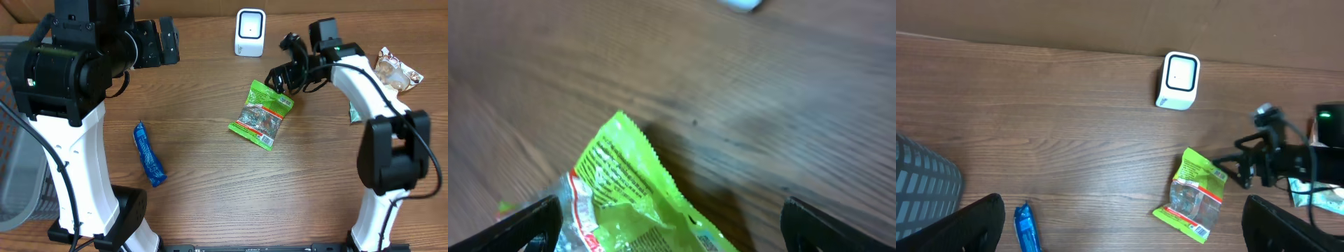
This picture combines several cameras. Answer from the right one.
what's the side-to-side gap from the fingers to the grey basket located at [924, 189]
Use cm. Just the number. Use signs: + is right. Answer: -28.3
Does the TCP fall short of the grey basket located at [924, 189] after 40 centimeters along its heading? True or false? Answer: false
